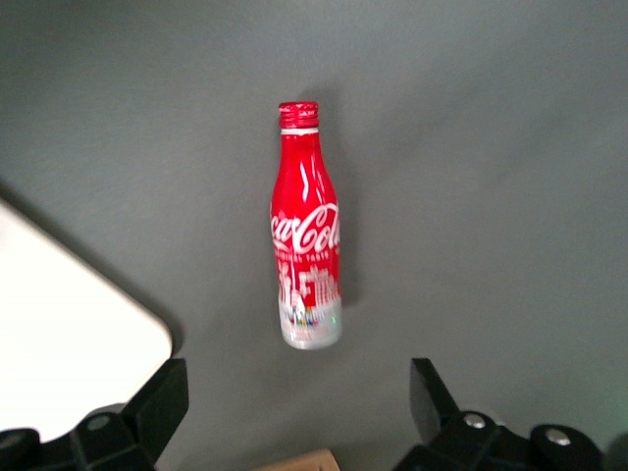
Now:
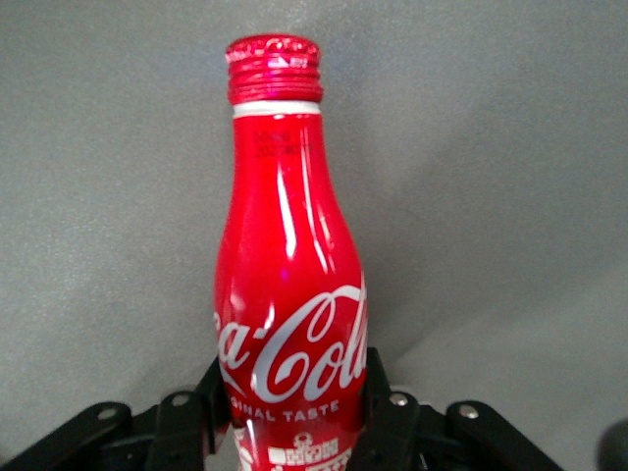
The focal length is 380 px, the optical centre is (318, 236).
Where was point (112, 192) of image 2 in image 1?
[213, 163]
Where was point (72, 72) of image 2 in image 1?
[196, 105]
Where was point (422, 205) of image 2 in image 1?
[365, 171]
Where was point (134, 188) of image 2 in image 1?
[224, 162]
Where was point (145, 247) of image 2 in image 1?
[228, 191]
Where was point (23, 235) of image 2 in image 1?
[169, 184]
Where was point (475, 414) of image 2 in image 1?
on the gripper
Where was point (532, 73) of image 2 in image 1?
[420, 105]
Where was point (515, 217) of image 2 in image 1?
[413, 177]
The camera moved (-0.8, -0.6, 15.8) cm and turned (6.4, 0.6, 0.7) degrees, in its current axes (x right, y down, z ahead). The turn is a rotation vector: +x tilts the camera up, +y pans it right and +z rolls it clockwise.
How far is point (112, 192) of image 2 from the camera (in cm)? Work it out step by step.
Same point in image 1: (213, 163)
Lens distortion: small
With the camera's turn undone = (213, 163) rotated by (-6.4, -0.6, -0.7) degrees = (210, 207)
Disparity in x = 210 - 112 = 98 px
Pixels from centre = 210 - 318 = -108 px
Depth = (focal length · move right - pixels from centre · move ahead) / disparity = (380 · (-0.8) - (-108) · 15.8) / 98 = (-304 - (-1706.4)) / 98 = 1402.4 / 98 = 14.3 cm
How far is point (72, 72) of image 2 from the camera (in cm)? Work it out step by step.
Same point in image 1: (196, 105)
Lens distortion: small
With the camera's turn undone = (196, 105) rotated by (-6.4, -0.6, -0.7) degrees = (194, 152)
Disparity in x = 194 - 72 = 122 px
Pixels from centre = 194 - 318 = -124 px
Depth = (focal length · move right - pixels from centre · move ahead) / disparity = (380 · (-0.8) - (-124) · 15.8) / 122 = (-304 - (-1959.2)) / 122 = 1655.2 / 122 = 13.6 cm
